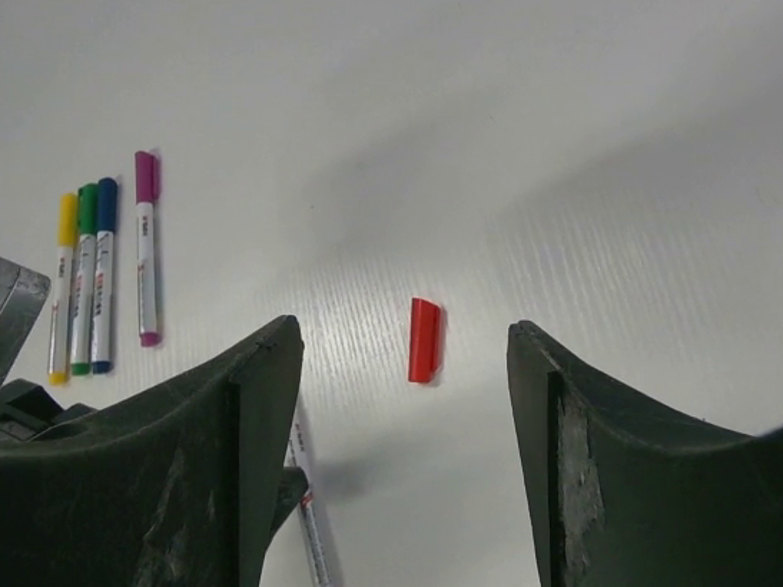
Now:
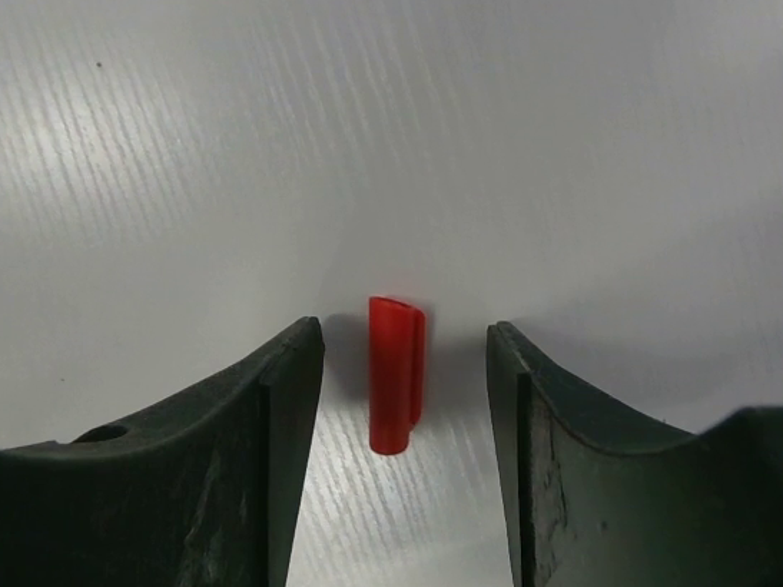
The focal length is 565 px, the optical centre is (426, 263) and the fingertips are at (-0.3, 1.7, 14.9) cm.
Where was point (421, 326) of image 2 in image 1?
[439, 316]
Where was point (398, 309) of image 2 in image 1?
[426, 305]
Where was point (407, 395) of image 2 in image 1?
[428, 354]
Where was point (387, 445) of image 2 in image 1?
[415, 378]
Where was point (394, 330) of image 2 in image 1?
[423, 316]
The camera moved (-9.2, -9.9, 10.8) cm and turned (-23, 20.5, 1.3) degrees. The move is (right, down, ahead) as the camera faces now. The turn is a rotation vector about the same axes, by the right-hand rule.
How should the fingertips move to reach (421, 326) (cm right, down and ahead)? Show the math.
Same point in image 1: (439, 316)
Lens distortion: small
Without the rotation = (439, 316) rotated by (23, -20.5, -1.3) degrees = (221, 79)
Disparity in y = 79 - 326 = -247 px
Pixels from centre = 79 - 263 = -184 px
Depth = (focal length × move down - pixels from centre × move ahead) / disparity = (565 × (-9.9) - (-184) × 10.8) / (-247) = (-5593.5 - (-1987.2)) / (-247) = -3606.3 / (-247) = 14.6 cm
Right of the camera = (x - centre x) × depth / focal length = (421 - 426) × 14.6 / 565 = -0.1 cm
Down from the camera = (y - centre y) × depth / focal length = (326 - 263) × 14.6 / 565 = 1.6 cm
From the fingertips = (right, down, depth) - fingertips = (-0.1, 1.6, 14.6) - (-0.3, 1.7, 14.9) = (0.2, -0.1, -0.3) cm
Is that point where the fingertips would close? yes
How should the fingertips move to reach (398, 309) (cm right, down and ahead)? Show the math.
Same point in image 1: (426, 305)
Lens distortion: small
Without the rotation = (426, 305) rotated by (23, -20.5, -1.3) degrees = (204, 66)
Disparity in y = 66 - 309 = -243 px
Pixels from centre = 66 - 263 = -197 px
Depth = (focal length × move down - pixels from centre × move ahead) / disparity = (565 × (-9.9) - (-197) × 10.8) / (-243) = (-5593.5 - (-2127.6)) / (-243) = -3465.9 / (-243) = 14.3 cm
Right of the camera = (x - centre x) × depth / focal length = (398 - 426) × 14.3 / 565 = -0.7 cm
Down from the camera = (y - centre y) × depth / focal length = (309 - 263) × 14.3 / 565 = 1.2 cm
From the fingertips = (right, down, depth) - fingertips = (-0.7, 1.2, 14.3) - (-0.3, 1.7, 14.9) = (-0.4, -0.5, -0.6) cm
Is that point where the fingertips would close? yes
